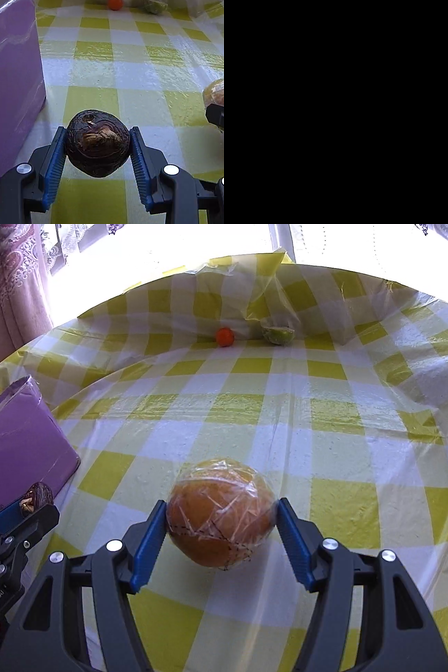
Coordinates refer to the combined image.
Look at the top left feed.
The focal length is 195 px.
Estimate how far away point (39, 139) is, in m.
0.170
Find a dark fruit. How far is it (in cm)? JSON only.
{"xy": [96, 147], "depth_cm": 10.1}
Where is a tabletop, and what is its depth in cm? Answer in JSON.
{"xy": [161, 51], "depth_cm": 31.1}
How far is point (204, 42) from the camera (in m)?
0.366
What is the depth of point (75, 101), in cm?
21.2
